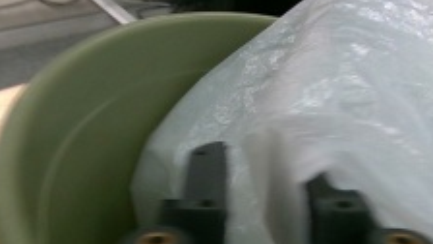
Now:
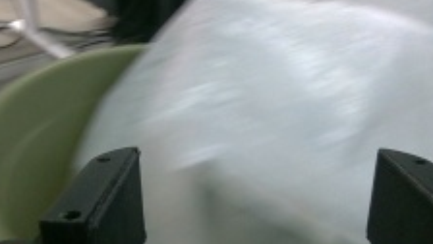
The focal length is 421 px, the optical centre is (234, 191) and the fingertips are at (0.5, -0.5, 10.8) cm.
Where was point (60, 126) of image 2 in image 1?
[127, 103]
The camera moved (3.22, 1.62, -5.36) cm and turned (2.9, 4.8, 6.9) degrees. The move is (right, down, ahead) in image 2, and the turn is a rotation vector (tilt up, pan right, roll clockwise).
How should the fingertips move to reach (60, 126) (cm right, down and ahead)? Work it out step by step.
Match in image 1: (127, 103)
Lens distortion: small
Without the rotation = (127, 103) rotated by (-2.9, -4.8, -6.9) degrees = (81, 139)
Parallax in x = 81 - 60 = 21 px
Pixels from centre = 81 - 234 = -153 px
Depth = (focal length * move right - pixels from centre * move ahead) / parallax = (421 * 3.22 - (-153) * (-5.36)) / 21 = (1355.62 - 820.08) / 21 = 535.54 / 21 = 25.5 cm
Right of the camera = (x - centre x) * depth / focal length = (60 - 234) * 25.5 / 421 = -10.5 cm
Down from the camera = (y - centre y) * depth / focal length = (126 - 191) * 25.5 / 421 = -3.9 cm
Offset = (right, down, depth) - fingertips = (-10.5, -3.9, 25.5) - (0.5, -0.5, 10.8) = (-11.0, -3.4, 14.7) cm
Between the fingers? no
